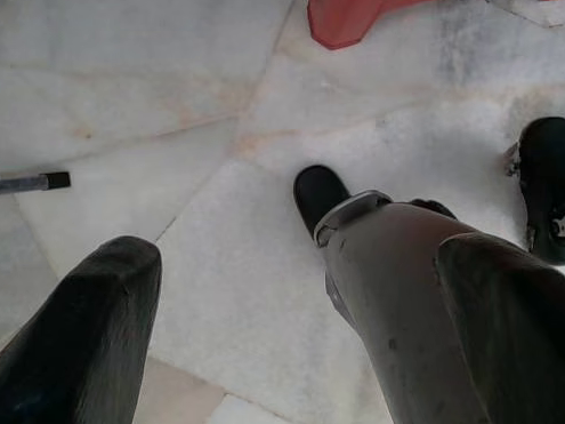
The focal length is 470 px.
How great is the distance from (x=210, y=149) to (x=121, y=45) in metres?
0.178

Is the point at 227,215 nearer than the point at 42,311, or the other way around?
the point at 42,311

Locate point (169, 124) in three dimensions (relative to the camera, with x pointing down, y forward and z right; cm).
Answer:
(-11.6, 61.3, -15.1)

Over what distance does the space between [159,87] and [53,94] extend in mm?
144

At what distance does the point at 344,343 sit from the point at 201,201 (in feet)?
0.917

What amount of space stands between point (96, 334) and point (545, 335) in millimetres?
63

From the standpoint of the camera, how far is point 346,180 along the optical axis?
0.621 meters

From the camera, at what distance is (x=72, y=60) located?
605mm

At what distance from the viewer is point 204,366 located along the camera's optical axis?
0.651 meters

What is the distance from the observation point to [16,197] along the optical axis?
2.051 feet

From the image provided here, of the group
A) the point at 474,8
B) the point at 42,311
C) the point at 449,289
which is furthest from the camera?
the point at 474,8

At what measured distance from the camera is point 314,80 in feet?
1.987

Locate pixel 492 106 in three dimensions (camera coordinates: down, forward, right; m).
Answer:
(-0.137, 0.613, 0.276)

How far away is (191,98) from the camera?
0.609 m

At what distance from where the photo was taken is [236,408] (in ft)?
2.162

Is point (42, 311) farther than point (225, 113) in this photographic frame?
No

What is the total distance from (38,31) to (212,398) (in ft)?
1.829

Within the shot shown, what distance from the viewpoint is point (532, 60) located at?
60.6cm

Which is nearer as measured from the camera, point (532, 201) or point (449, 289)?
point (449, 289)

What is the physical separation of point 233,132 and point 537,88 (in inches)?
15.80

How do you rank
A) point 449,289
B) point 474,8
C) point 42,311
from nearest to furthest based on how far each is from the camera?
point 42,311
point 449,289
point 474,8

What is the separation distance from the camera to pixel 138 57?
604 millimetres

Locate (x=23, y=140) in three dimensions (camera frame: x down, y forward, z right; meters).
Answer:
(-0.097, 0.617, -0.353)
